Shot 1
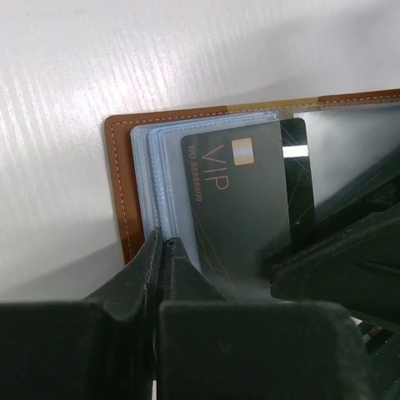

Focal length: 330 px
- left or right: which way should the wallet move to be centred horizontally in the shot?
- left
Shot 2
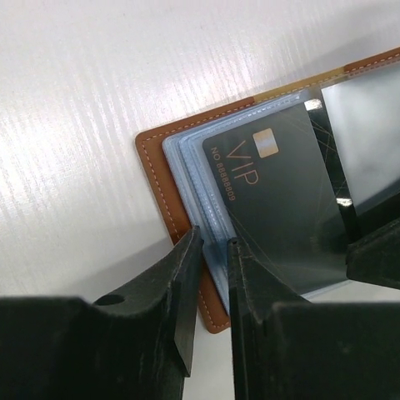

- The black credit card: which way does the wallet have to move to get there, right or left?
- left
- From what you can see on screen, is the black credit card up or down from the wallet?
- down
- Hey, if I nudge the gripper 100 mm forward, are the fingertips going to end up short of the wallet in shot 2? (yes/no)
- no
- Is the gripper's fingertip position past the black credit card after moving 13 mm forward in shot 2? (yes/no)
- no
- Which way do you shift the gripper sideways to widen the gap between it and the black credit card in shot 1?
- left
